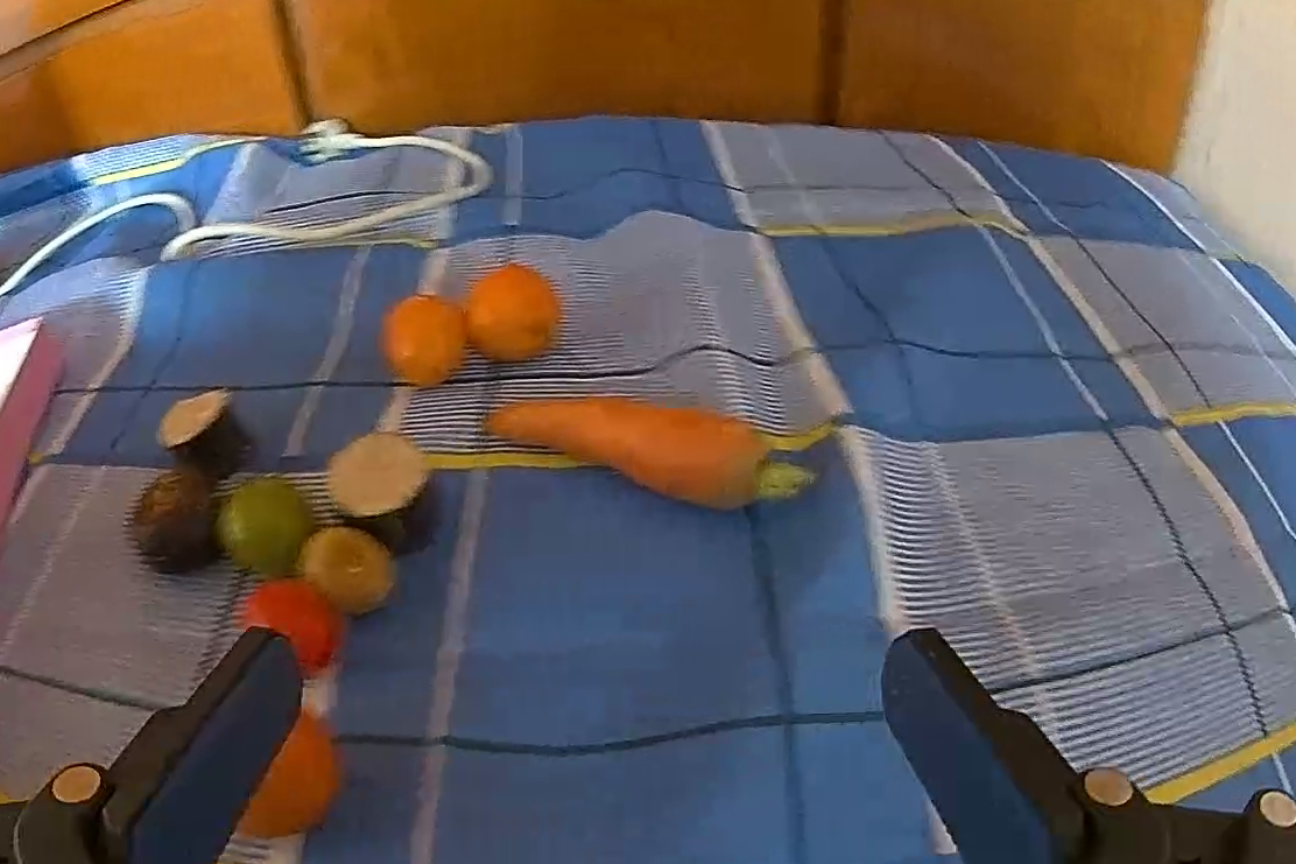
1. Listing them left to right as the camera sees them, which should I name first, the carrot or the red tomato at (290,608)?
the red tomato
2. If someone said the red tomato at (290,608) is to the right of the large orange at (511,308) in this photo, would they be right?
no
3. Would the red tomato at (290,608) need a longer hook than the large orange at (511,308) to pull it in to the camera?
no
